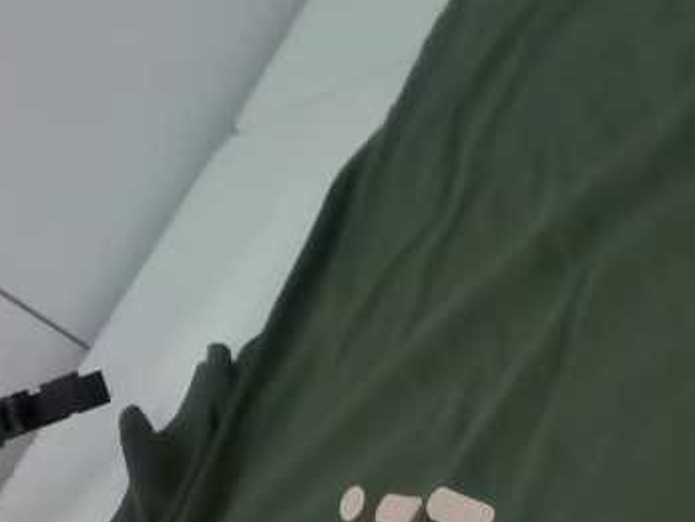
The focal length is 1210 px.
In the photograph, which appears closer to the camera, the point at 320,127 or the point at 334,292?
the point at 334,292

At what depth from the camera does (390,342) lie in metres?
0.53

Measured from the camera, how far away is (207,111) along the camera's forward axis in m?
1.02

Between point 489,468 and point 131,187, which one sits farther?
point 131,187

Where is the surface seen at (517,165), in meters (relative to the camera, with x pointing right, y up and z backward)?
(0.074, 0.042, -0.527)

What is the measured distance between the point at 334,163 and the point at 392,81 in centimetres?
6.2

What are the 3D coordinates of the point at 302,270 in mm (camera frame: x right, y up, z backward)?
(-23, -5, -624)

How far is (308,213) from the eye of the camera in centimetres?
72.6

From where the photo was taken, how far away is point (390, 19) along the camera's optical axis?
32.15 inches

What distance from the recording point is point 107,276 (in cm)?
97.3

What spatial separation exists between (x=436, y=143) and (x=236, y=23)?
0.47m

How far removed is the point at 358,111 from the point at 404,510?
1.189 feet

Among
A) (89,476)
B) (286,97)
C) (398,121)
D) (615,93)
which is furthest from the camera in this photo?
(286,97)

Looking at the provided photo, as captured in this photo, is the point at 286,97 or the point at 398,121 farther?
the point at 286,97

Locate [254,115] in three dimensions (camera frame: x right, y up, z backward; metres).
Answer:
(-0.075, 0.117, -0.971)

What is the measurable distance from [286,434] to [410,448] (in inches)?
3.76

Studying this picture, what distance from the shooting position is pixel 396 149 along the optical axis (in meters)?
0.64

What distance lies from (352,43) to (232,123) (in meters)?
0.20

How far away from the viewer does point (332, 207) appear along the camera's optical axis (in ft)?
2.12

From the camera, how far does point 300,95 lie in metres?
0.89

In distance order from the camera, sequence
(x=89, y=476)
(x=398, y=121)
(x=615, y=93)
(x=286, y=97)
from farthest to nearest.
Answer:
(x=286, y=97), (x=89, y=476), (x=398, y=121), (x=615, y=93)

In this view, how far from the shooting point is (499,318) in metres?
0.47

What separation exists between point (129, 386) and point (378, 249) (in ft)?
0.94
